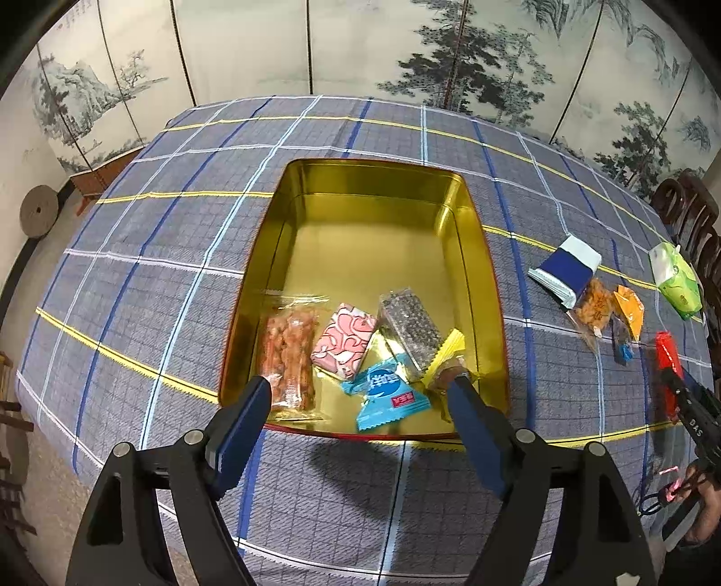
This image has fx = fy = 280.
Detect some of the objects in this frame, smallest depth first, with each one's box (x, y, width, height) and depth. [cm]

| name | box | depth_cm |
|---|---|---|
| small blue packet | [356, 367, 74, 64] | 16.0 |
| yellow candy wrapper | [421, 329, 56, 63] | 16.1 |
| pink patterned packet | [311, 303, 66, 78] | 18.0 |
| red snack packet | [257, 306, 60, 105] | 18.6 |
| small blue packet | [341, 353, 66, 42] | 18.8 |
| gold metal tray | [219, 159, 290, 280] | 26.1 |

